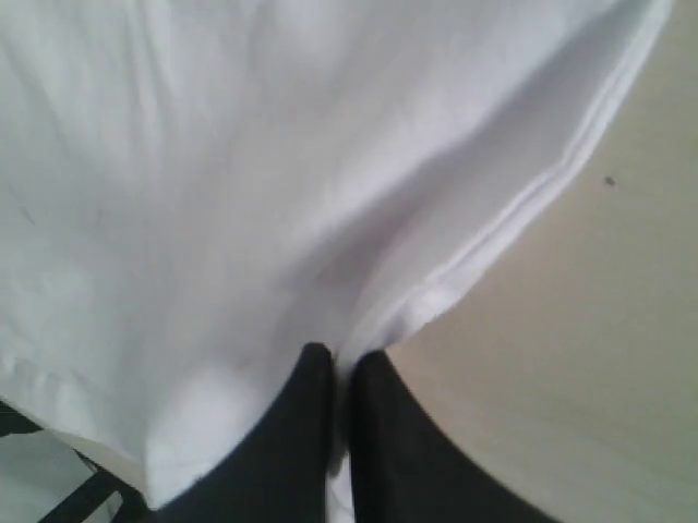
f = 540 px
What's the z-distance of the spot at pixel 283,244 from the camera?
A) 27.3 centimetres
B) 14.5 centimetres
B

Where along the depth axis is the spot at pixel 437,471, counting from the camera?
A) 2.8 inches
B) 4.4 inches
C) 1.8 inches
A

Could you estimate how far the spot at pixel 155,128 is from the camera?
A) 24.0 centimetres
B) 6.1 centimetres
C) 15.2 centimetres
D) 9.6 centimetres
C

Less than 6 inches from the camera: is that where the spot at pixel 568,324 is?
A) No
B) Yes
B

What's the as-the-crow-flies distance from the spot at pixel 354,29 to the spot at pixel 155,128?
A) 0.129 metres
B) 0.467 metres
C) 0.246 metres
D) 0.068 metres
D

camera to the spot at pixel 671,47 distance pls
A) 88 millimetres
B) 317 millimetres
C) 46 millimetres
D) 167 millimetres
A

